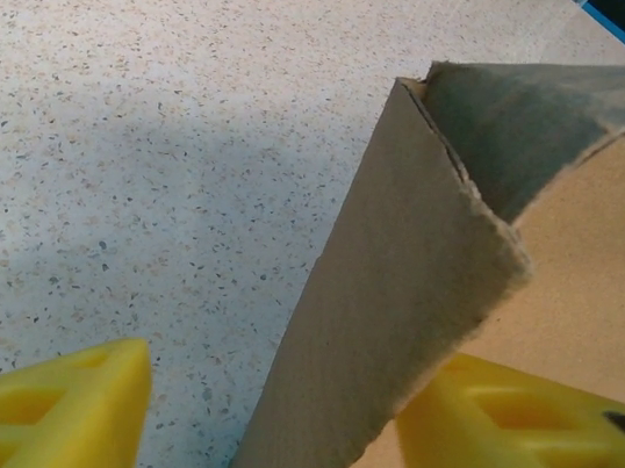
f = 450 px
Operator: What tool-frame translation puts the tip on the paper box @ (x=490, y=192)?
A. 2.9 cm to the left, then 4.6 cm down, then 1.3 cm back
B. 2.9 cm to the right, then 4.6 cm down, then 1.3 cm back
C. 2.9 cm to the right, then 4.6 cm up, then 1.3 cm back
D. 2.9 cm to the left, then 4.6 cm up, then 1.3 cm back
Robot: C
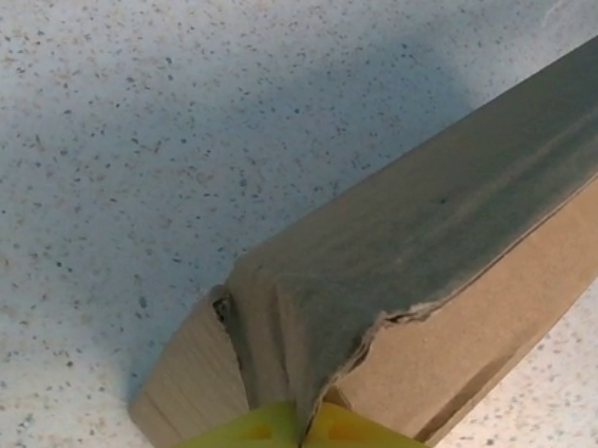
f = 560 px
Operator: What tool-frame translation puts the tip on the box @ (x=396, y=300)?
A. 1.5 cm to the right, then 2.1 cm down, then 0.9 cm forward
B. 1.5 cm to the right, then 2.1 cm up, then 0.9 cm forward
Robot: B
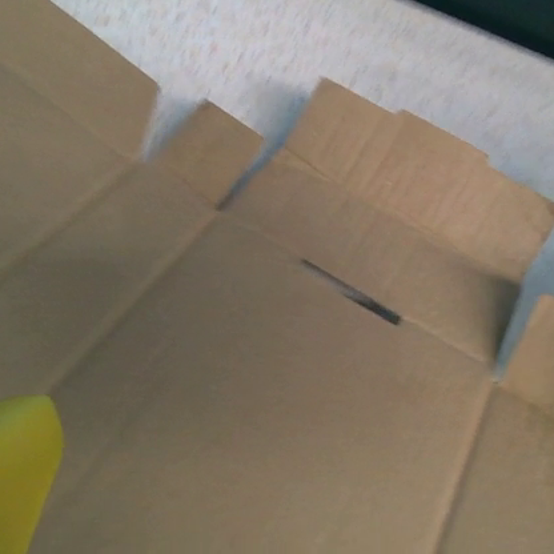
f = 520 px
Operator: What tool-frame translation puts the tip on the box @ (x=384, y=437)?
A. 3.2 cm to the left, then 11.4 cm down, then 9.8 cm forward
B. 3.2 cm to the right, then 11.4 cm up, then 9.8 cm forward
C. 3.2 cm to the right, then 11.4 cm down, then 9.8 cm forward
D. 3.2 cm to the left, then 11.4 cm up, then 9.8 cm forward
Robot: C
